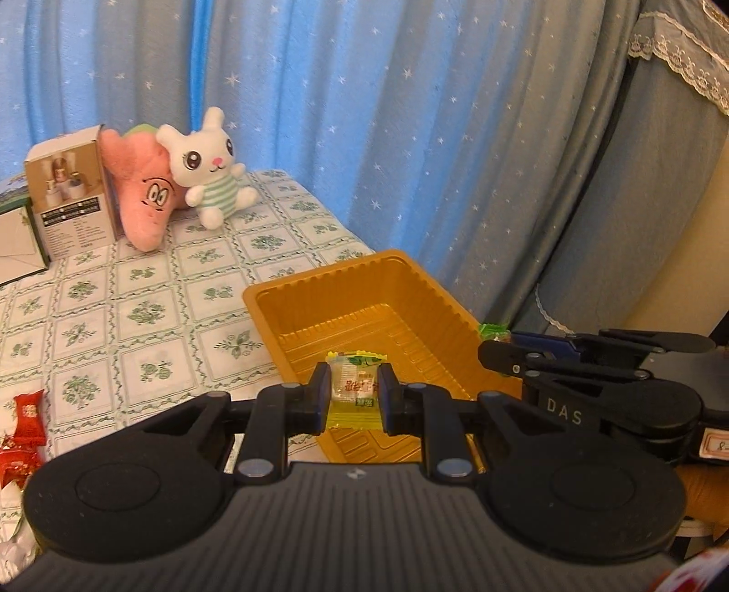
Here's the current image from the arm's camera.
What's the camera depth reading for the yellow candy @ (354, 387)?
About 13.6 cm
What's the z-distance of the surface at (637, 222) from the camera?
About 75.2 cm
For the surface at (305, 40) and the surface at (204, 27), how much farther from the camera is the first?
About 12.8 cm
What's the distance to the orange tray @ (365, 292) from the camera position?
About 42.9 cm
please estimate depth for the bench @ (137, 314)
About 36.6 cm
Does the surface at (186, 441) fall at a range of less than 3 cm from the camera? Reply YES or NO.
NO
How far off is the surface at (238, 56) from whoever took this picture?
About 53.3 cm
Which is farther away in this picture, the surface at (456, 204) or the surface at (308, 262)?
The surface at (456, 204)
